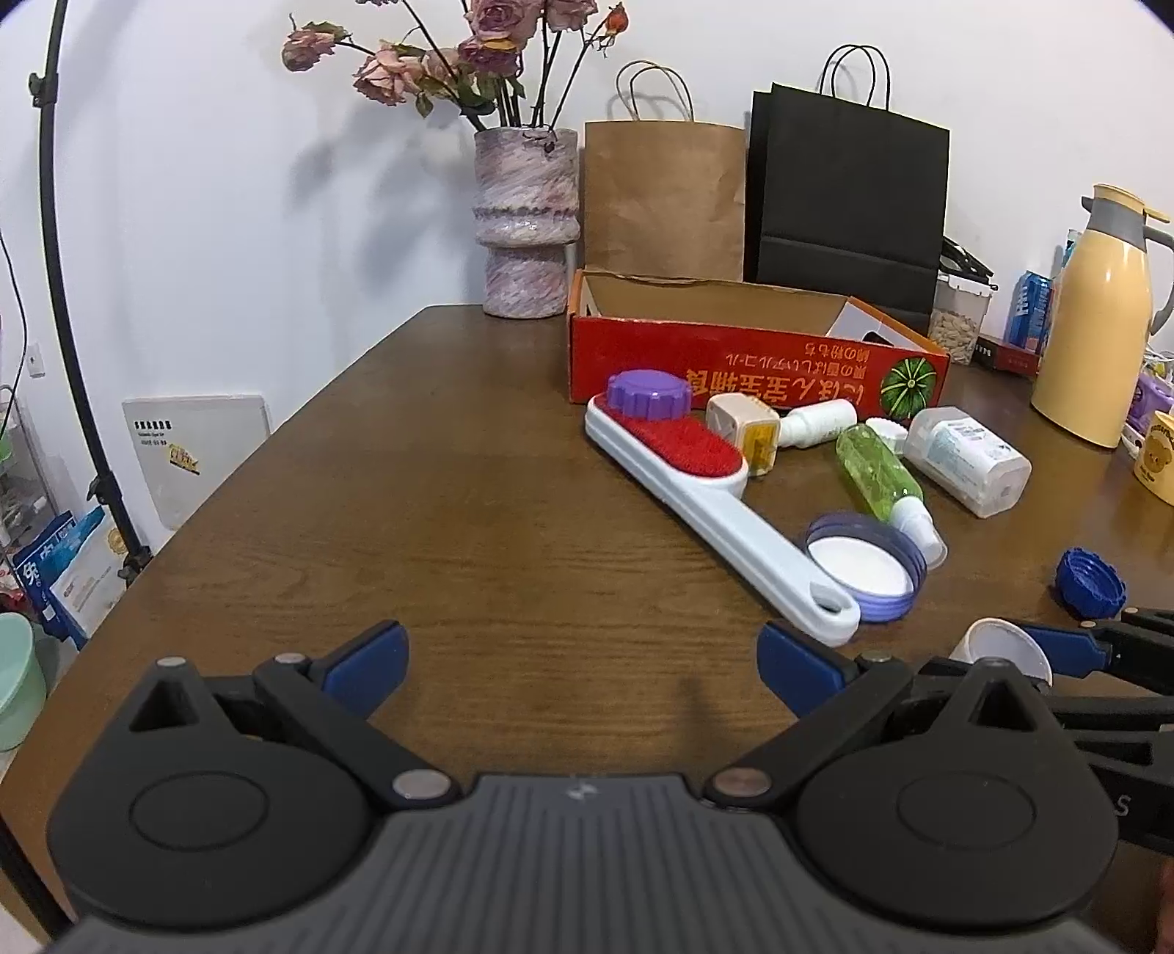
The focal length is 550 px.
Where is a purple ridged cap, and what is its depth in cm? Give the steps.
Position in the image: (654, 395)
Opposite edges: (607, 389), (691, 399)
Size in pixels = √((691 − 607)² + (399 − 389)²) = 85 px
Actual size ≈ 5.1 cm
Distance = focal length × actual size ÷ size in pixels = 550 × 5.1 ÷ 85 = 33.0 cm
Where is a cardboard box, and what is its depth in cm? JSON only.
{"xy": [780, 346], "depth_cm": 38.2}
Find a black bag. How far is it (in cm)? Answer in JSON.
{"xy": [845, 183], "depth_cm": 52.5}
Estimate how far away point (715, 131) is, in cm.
55.0
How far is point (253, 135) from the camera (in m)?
0.60
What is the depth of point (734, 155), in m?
0.56
